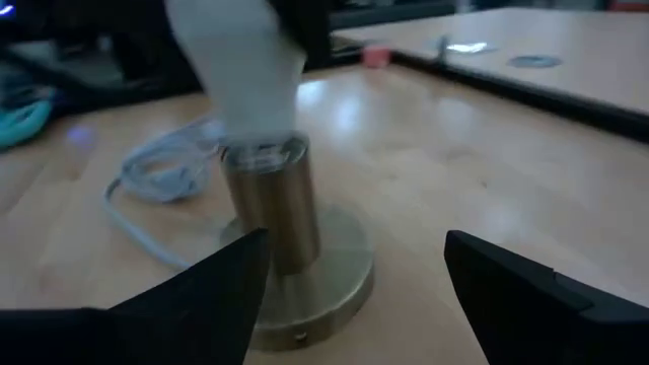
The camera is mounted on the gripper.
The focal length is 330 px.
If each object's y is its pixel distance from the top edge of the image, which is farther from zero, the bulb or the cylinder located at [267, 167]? the cylinder
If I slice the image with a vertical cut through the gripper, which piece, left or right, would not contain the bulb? right
